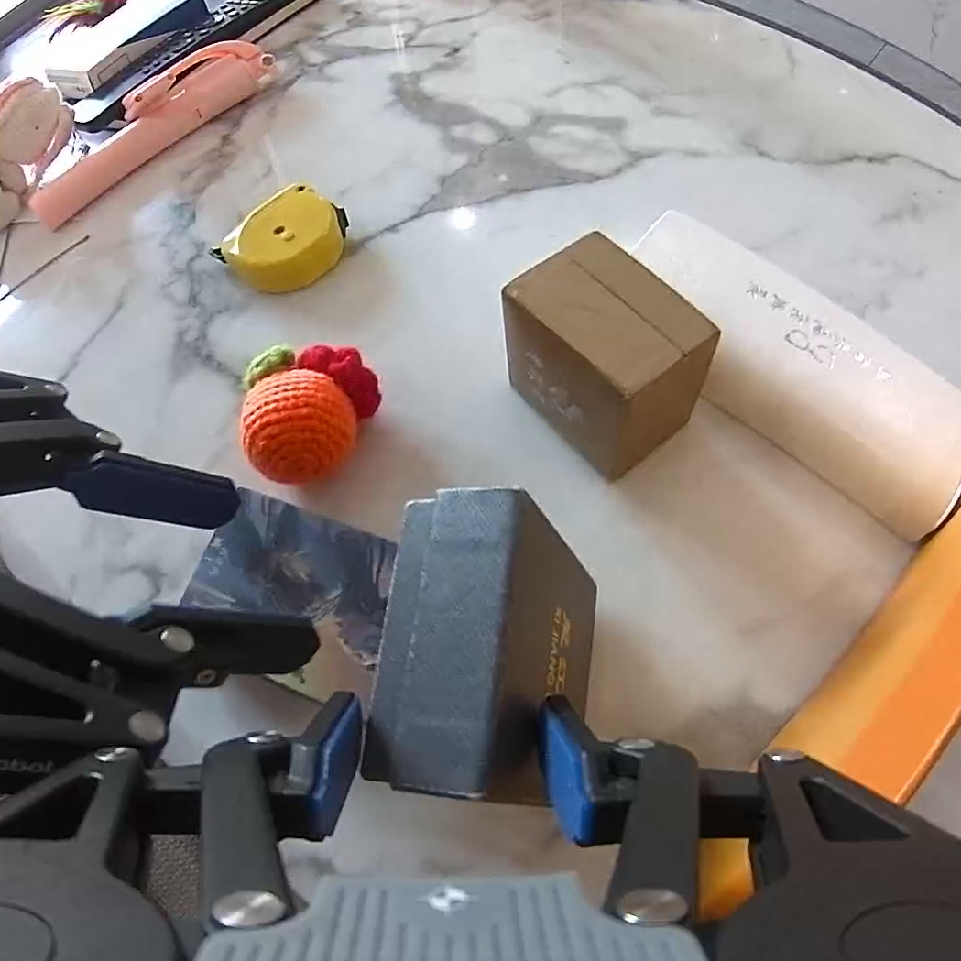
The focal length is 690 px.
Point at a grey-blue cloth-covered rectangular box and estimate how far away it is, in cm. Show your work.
Location: (464, 646)
Opposite edges: (463, 798), (513, 488)
Span in the image = √((513 - 463)² + (798 - 488)²) = 314 px
Real span ≈ 6.3 cm
Depth = focal length · real span / span in the image = 690 · 6.3 / 314 = 13.8 cm
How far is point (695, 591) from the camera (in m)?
0.228
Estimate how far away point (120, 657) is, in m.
0.125
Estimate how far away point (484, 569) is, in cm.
14.1
